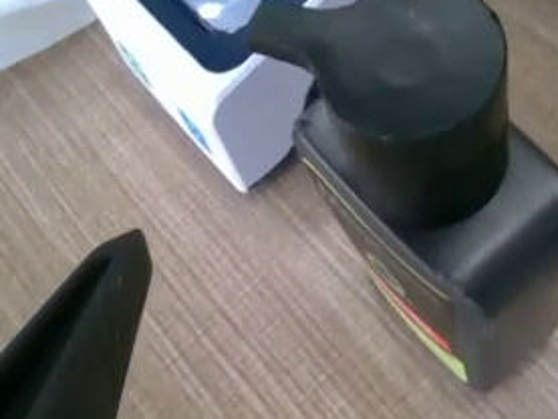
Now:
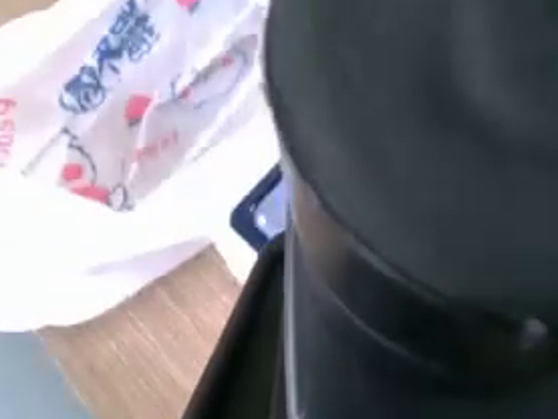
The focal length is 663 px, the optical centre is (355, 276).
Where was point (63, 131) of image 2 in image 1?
out of view
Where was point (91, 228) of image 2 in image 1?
out of view
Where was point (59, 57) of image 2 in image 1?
out of view
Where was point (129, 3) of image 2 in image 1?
out of view
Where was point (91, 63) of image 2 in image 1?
out of view
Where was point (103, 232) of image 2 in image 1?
out of view
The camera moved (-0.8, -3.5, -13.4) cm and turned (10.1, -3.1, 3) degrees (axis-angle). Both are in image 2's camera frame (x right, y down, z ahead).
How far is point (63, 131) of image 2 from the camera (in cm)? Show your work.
Match in image 1: out of view, so can't triangulate
Estimated depth ≈ 53.4 cm
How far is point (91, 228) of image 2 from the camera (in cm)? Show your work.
Match in image 1: out of view, so can't triangulate
Estimated depth ≈ 42.3 cm
